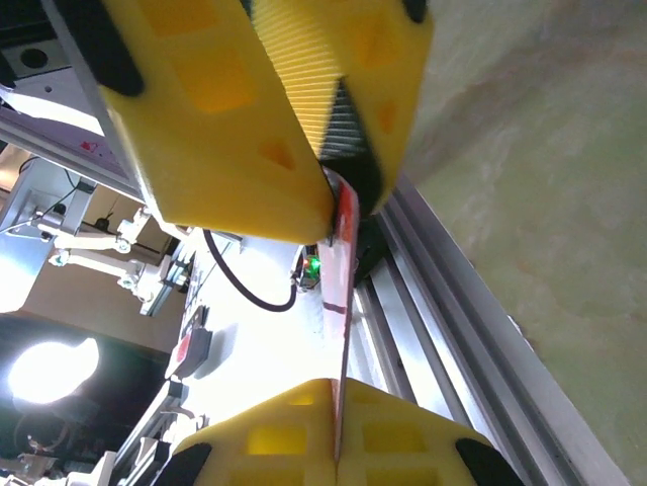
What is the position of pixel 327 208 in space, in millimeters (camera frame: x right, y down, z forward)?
(0, -6, 70)

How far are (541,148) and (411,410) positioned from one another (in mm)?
238

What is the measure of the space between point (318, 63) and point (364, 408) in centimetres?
6.7

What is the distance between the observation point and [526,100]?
0.929ft

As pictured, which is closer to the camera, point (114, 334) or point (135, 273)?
point (135, 273)

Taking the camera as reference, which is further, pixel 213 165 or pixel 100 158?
pixel 100 158

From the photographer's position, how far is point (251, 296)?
0.359 m

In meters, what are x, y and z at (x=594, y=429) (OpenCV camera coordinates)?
(0.116, 0.080, 0.168)

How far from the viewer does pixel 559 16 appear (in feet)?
0.949

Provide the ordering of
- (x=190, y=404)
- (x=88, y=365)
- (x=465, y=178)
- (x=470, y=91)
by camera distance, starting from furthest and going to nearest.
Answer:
(x=88, y=365)
(x=190, y=404)
(x=470, y=91)
(x=465, y=178)

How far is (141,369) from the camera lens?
3.017 metres

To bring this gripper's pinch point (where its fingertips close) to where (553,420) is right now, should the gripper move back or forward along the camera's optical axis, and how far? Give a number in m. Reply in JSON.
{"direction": "forward", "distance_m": 0.091}

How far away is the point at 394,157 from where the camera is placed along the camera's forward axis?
0.073 meters

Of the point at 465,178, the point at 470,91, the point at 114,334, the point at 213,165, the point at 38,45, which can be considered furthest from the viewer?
the point at 114,334

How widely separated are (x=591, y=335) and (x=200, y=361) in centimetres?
58.7

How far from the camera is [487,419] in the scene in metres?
0.210

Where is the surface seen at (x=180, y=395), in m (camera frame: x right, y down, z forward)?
(-0.252, 0.262, 0.677)

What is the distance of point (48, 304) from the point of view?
9.186ft

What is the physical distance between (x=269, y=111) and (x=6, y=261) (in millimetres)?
982

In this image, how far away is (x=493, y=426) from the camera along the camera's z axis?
0.206m

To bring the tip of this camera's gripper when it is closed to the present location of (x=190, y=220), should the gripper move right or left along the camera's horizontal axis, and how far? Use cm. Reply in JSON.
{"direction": "left", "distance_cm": 2.8}

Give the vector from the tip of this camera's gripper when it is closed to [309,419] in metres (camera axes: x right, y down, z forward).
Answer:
(-0.005, -0.005, -0.022)

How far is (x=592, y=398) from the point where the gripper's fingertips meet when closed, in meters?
0.145

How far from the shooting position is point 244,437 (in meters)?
0.067

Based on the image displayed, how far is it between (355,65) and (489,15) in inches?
14.99

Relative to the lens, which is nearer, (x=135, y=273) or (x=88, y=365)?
(x=88, y=365)

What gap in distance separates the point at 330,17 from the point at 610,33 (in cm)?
26.6
